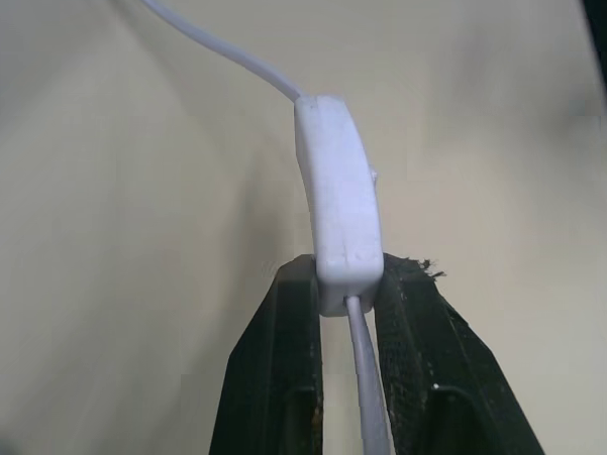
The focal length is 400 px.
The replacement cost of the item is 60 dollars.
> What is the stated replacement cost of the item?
The stated replacement cost is 60 dollars.
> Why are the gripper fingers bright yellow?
They are not yellow; they are dark, nearly black.
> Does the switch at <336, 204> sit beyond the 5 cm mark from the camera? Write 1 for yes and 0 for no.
1
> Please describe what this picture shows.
Two dark gripper fingers hold a white, box-shaped object with a cord extending from each end, above a plain beige surface.
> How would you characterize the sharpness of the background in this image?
Somewhat soft and blurry.
